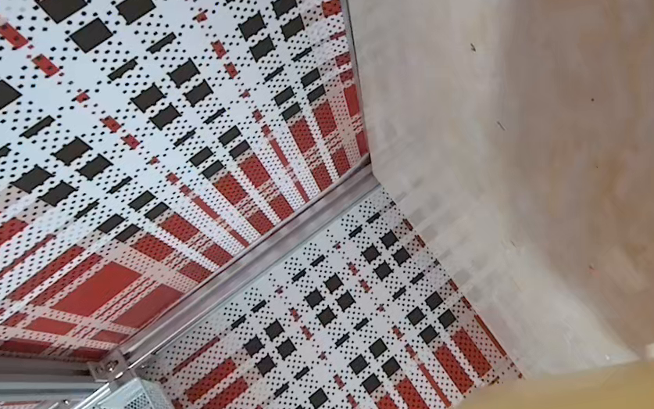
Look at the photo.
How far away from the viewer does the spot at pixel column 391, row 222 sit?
approx. 0.794 m
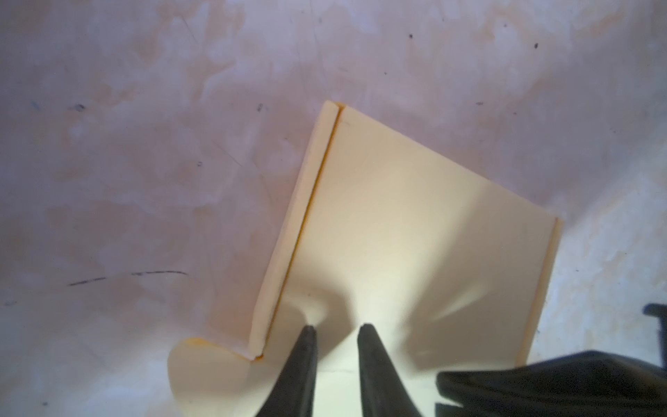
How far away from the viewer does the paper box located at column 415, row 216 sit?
approx. 0.105 m
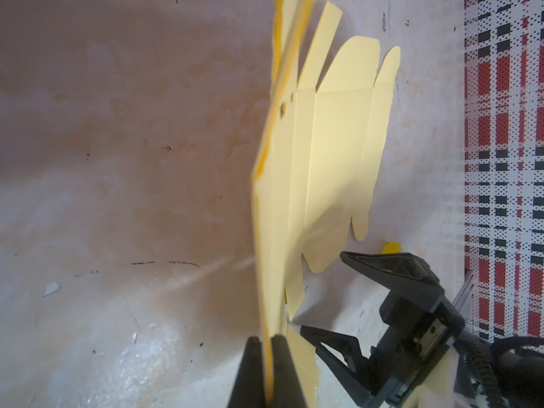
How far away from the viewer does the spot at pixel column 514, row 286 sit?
approx. 0.693 m
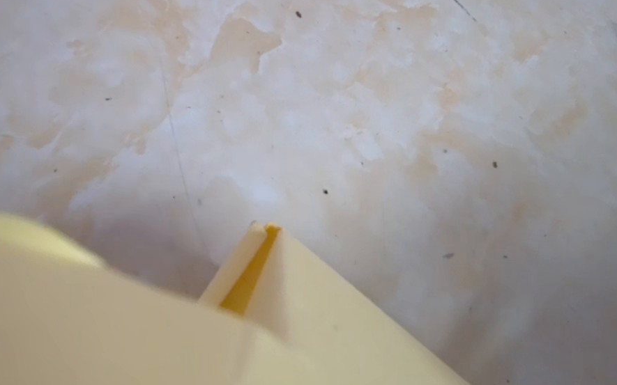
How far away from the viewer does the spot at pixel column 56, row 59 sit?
approx. 0.192 m
